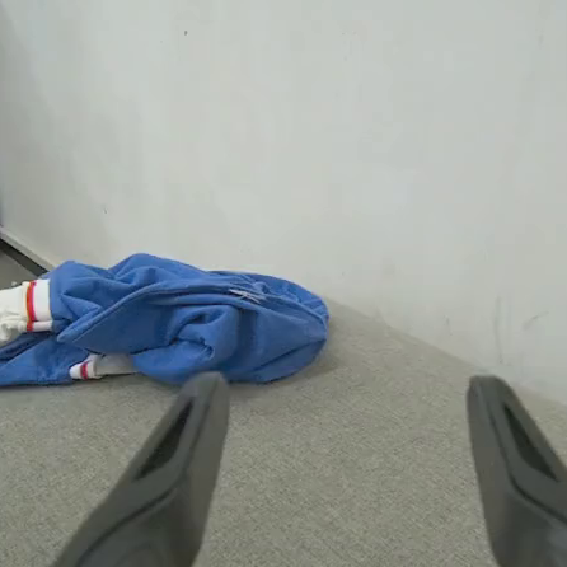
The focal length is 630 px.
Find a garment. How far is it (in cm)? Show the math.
Pixel: (191, 319)
Edges: (25, 320), (327, 316)
Apparent span = √((327 − 25)² + (320 − 316)²) = 302 px
Physical span ≈ 20.4 cm
Depth = focal length × physical span / apparent span = 630 × 20.4 / 302 = 42.6 cm
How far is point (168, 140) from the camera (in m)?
0.948
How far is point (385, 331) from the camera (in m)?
0.516
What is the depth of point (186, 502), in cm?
8.6
